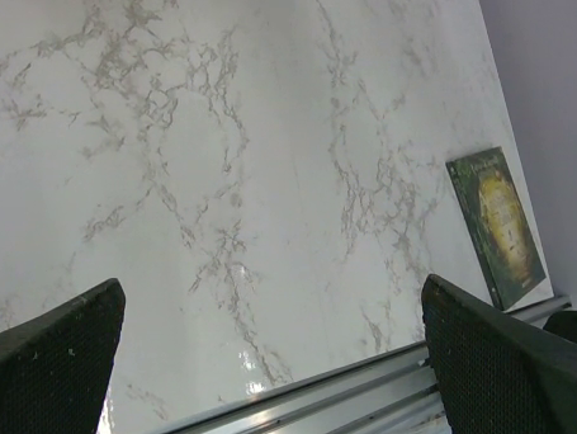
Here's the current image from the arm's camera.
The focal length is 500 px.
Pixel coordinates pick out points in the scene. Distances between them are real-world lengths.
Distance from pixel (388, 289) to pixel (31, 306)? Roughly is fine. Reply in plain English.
The direct distance between pixel (31, 306) and pixel (388, 289) works out to 365 millimeters.
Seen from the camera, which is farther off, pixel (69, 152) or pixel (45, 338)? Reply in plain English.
Measured from the camera, the farther of pixel (69, 152) and pixel (45, 338) is pixel (69, 152).
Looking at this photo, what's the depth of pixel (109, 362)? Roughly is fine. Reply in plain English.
Pixel (109, 362) lies at roughly 135 millimeters from the camera.
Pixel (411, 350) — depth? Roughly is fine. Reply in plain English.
The camera sees pixel (411, 350) at a depth of 560 millimeters.
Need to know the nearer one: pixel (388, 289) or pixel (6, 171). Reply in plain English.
Between pixel (388, 289) and pixel (6, 171), the one more in the foreground is pixel (6, 171).
